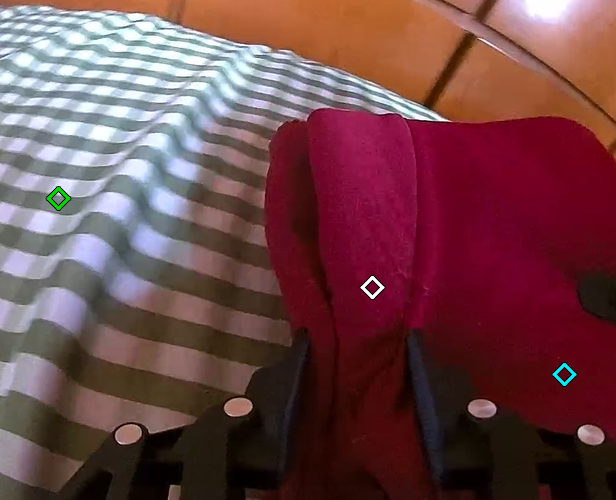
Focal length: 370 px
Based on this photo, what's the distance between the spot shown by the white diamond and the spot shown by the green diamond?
0.177 m

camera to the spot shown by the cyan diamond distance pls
0.100 m

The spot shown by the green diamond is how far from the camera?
0.172 m

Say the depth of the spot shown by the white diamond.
0.118 m

